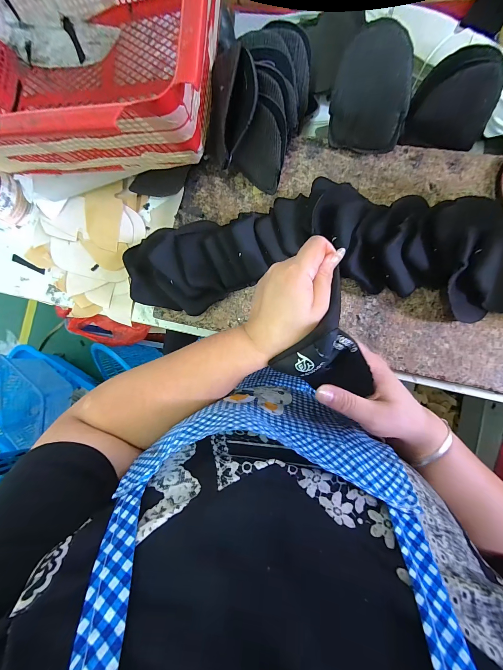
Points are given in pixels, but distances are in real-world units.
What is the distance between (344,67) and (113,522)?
1.544ft

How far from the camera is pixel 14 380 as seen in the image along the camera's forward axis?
41.94 inches

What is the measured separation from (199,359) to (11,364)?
1.154m

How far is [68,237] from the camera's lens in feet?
1.397

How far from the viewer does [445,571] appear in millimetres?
161

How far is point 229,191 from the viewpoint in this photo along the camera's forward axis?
15.18 inches

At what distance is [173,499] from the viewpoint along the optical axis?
174mm

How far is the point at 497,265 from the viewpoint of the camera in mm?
298

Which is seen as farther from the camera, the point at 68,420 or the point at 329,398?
the point at 68,420

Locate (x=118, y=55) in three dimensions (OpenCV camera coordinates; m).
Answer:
(-0.177, -0.371, 0.355)

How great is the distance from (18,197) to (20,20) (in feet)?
0.764

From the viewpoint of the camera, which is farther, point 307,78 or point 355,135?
point 355,135

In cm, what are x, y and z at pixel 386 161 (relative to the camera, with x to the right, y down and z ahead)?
(18.2, -23.4, 35.9)

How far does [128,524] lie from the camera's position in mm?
156

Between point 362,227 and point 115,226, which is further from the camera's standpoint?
point 115,226

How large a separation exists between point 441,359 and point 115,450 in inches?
14.79

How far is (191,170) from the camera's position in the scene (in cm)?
39.1

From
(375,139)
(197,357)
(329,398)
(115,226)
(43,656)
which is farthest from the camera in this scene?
(115,226)

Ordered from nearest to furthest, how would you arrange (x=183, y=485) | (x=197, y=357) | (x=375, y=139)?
(x=183, y=485) → (x=197, y=357) → (x=375, y=139)

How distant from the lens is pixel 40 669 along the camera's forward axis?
110mm

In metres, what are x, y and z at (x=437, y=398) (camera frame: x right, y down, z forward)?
(0.696, 0.238, 0.998)

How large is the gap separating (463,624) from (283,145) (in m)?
0.418

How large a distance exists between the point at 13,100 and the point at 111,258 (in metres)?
0.257
